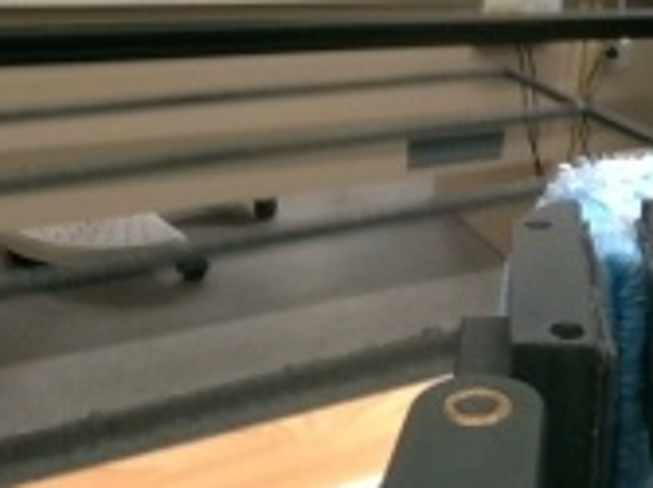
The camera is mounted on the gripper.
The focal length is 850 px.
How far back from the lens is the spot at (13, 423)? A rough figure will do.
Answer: 1.52 m or so.
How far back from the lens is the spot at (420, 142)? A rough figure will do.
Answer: 1.63 m or so.
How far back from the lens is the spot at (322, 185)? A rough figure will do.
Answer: 1.60 m or so.
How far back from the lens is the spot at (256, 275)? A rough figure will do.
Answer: 1.96 m or so.
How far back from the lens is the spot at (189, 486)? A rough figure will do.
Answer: 0.53 m or so.
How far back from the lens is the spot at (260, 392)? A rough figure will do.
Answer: 1.57 m or so.
